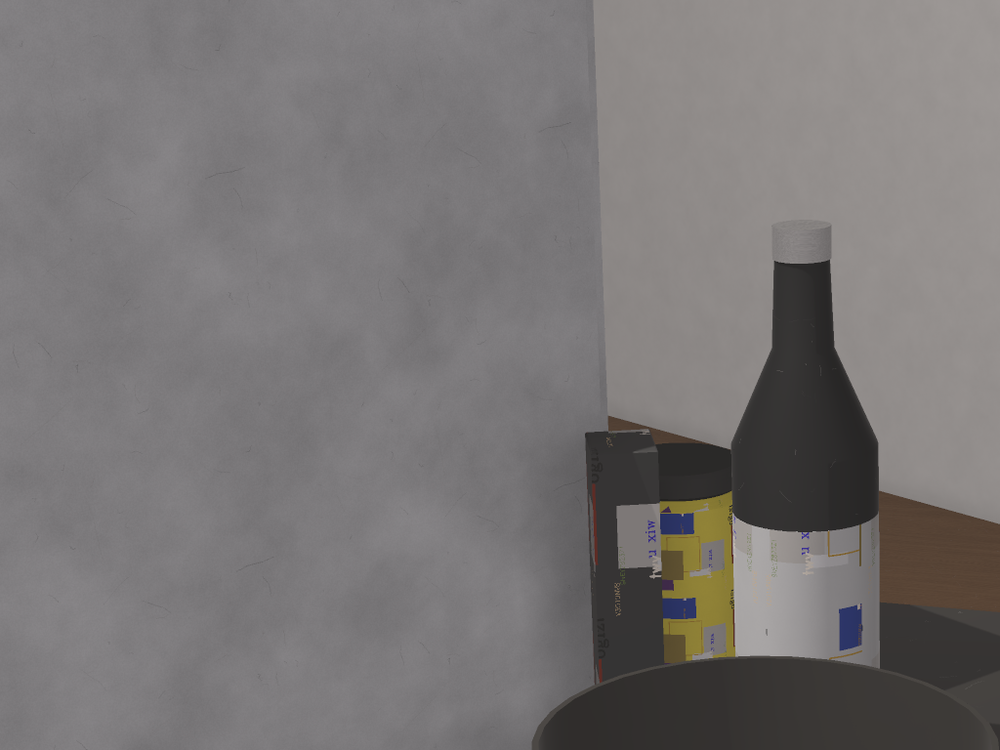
**Range to the point at column 755, row 491, in centimeters? Return JSON.**
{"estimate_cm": 111}

**Ranking the point at column 719, row 437 and the box at pixel column 624, row 552 by distance from the camera, which comes out farther? Return JSON.**
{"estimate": "point at column 719, row 437"}

**What depth does the camera see the bottle at pixel column 805, row 479 at, in centimeters? Return JSON.**
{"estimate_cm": 110}

**I'd like the distance from the camera to the point at column 642, row 259. Give it in centimeters. Return JSON.**
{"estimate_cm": 482}

**Which one is farther, camera-wise: the point at column 240, row 597 or the point at column 618, row 420? Return JSON.**
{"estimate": "point at column 618, row 420"}

**please estimate depth for the point at column 144, row 650
Give it in centimeters. Return JSON.**
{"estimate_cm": 106}

**Depth of the point at column 76, row 480 from the viewer, in centimeters? Return JSON.**
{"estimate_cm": 102}

**What is the true 3D distance from the point at column 240, row 597 to the box at pixel column 624, row 552, in centimeters? Return JSON.**
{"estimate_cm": 21}

